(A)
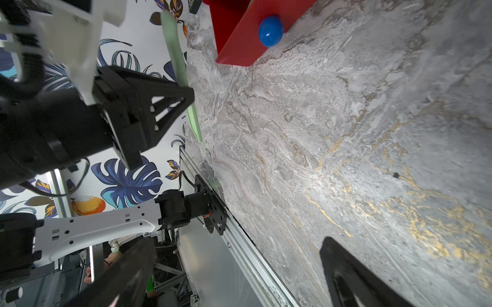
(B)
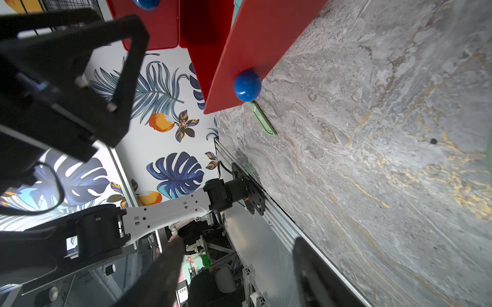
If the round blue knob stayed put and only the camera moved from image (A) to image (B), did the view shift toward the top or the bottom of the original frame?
the top
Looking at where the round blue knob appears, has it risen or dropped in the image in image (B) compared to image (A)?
dropped
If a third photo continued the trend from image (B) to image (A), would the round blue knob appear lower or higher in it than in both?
higher
